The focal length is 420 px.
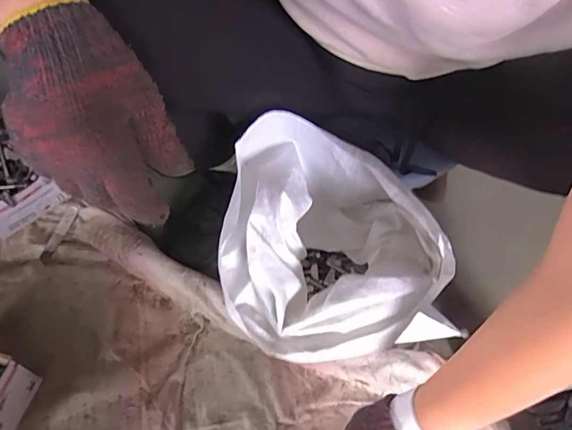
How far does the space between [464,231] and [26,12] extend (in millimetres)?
634

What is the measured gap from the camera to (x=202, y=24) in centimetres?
42.2

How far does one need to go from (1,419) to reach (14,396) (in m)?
0.03

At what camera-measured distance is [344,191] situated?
57.2 centimetres

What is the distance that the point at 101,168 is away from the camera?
0.815ft

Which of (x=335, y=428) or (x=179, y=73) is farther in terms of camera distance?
(x=335, y=428)

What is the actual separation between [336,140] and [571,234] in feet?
0.86

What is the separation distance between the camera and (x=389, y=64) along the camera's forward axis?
0.39 meters

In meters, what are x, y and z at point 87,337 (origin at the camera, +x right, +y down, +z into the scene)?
(-0.277, 0.171, 0.588)

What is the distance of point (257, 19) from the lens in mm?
463

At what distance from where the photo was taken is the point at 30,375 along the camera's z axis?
1.748 feet

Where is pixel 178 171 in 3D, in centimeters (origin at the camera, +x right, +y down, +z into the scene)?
(-7.3, -2.9, 28.6)

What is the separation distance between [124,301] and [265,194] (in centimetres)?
32.9

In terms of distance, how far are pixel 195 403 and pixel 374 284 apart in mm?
304

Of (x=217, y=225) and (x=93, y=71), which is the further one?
(x=217, y=225)

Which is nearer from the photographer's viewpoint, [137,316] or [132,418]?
[132,418]

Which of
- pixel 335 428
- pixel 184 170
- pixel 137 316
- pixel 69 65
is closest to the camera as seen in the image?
pixel 69 65

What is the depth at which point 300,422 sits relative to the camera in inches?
20.97

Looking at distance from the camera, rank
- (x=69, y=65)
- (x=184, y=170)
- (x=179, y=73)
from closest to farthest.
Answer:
(x=69, y=65) < (x=184, y=170) < (x=179, y=73)

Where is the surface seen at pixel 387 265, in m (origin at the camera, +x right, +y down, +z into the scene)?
(0.115, 0.057, 0.475)

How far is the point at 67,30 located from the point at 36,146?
0.228 feet

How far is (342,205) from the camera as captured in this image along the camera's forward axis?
58.5 centimetres

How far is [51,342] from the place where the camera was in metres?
0.58
